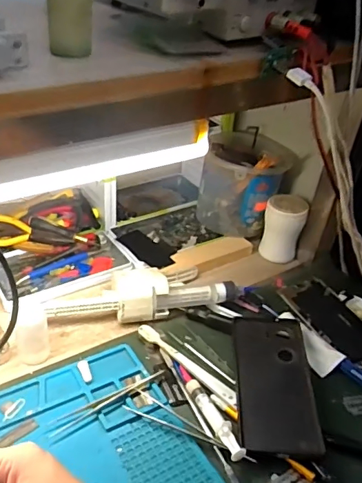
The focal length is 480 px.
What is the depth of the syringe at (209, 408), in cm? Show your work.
Edges: (180, 374), (245, 457)
Actual span ~ 10.3 cm
Span in the image = sqrt((245 - 180)**2 + (457 - 374)**2) = 105 px
Depth = focal length * actual span / span in the image = 480 * 10.3 / 105 = 47.1 cm
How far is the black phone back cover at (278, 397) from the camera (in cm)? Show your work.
Edges: (270, 320), (284, 457)
Actual span ~ 14.2 cm
Span in the image = sqrt((284 - 270)**2 + (457 - 320)**2) = 138 px
Depth = focal length * actual span / span in the image = 480 * 14.2 / 138 = 49.4 cm
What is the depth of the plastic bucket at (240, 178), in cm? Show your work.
Edges: (259, 133), (224, 236)
Actual span ~ 16.0 cm
Span in the image = sqrt((259 - 224)**2 + (236 - 133)**2) = 109 px
Depth = focal length * actual span / span in the image = 480 * 16.0 / 109 = 70.5 cm
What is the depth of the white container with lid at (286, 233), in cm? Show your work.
Edges: (290, 194), (274, 264)
Actual span ~ 10.0 cm
Span in the image = sqrt((290 - 274)**2 + (264 - 194)**2) = 72 px
Depth = focal length * actual span / span in the image = 480 * 10.0 / 72 = 66.7 cm
